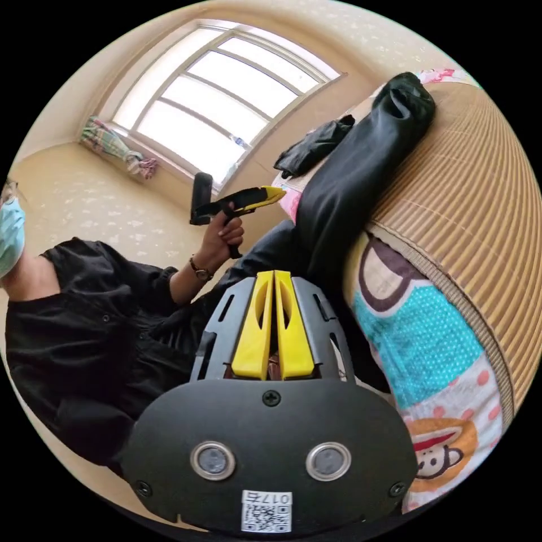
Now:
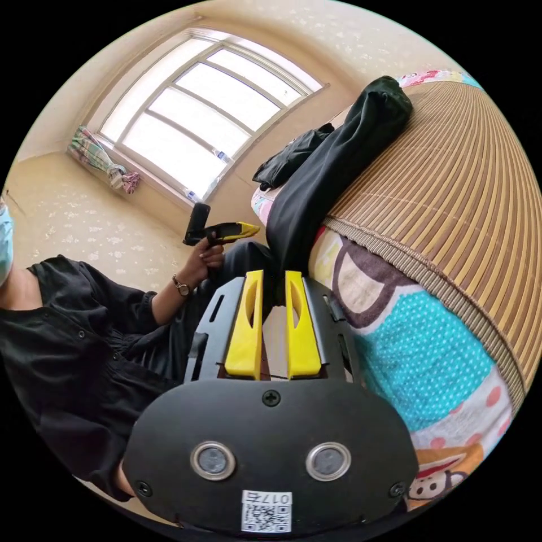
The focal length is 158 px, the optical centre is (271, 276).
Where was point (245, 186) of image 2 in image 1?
[265, 173]
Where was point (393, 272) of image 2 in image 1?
[410, 268]
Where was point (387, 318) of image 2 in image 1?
[403, 304]
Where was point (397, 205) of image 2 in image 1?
[416, 210]
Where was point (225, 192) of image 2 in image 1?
[244, 178]
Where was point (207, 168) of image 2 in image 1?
[225, 154]
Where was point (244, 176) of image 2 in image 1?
[263, 163]
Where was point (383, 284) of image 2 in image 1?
[401, 277]
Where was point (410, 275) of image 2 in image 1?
[422, 271]
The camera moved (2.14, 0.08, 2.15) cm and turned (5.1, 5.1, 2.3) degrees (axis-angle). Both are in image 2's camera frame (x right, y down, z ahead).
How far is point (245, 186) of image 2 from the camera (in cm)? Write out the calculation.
Same point in image 1: (265, 173)
Lens distortion: too large to triangulate
Depth ≈ 129.1 cm
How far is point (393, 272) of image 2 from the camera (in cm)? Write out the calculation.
Same point in image 1: (410, 268)
Lens distortion: too large to triangulate
Depth ≈ 8.1 cm
